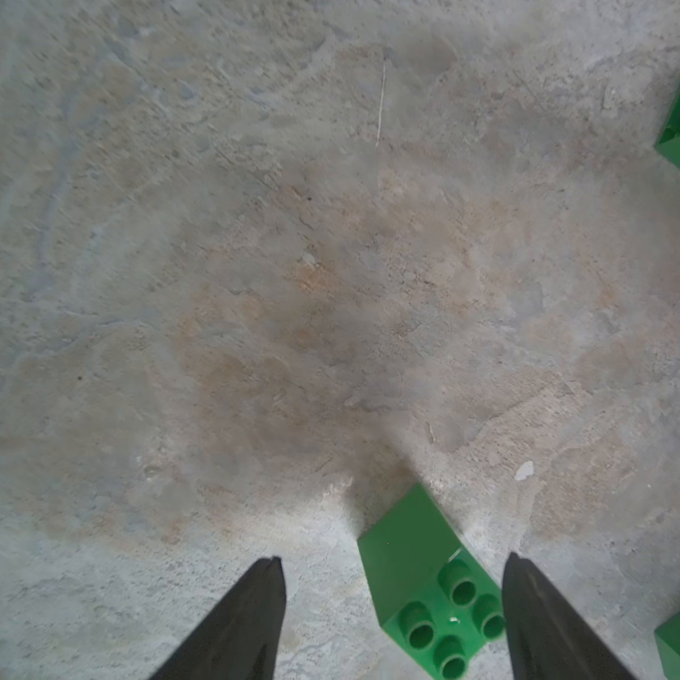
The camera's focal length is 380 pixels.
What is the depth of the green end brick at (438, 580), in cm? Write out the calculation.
Actual size ~ 3.1 cm
Opposite edges: (380, 624), (472, 556)
Size in the image = sqrt((472 - 380)**2 + (624 - 556)**2) = 114 px
Depth = focal length * actual size / size in the image = 380 * 3.1 / 114 = 10.3 cm
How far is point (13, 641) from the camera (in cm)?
11.2
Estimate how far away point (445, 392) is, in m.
0.14
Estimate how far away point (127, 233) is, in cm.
10.4
